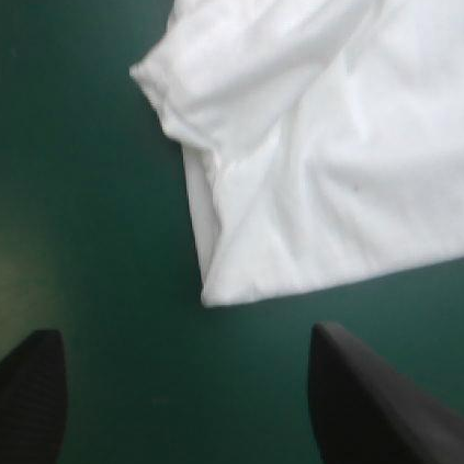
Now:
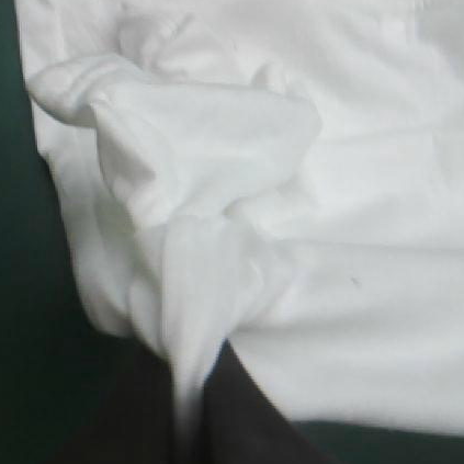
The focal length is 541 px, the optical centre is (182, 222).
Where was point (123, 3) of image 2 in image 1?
out of view
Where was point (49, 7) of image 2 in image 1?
out of view
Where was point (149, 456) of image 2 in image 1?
on the gripper
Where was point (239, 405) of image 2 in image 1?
on the gripper
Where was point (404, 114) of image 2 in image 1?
out of view
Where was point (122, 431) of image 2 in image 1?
on the gripper
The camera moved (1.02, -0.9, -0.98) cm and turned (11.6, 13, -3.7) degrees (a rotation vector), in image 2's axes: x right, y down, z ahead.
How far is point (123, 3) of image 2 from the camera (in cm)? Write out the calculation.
Match in image 1: out of view, so can't triangulate
Depth by eye ≈ 26.5 cm
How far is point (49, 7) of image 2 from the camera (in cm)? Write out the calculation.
Match in image 1: out of view, so can't triangulate
Depth by eye ≈ 26.1 cm
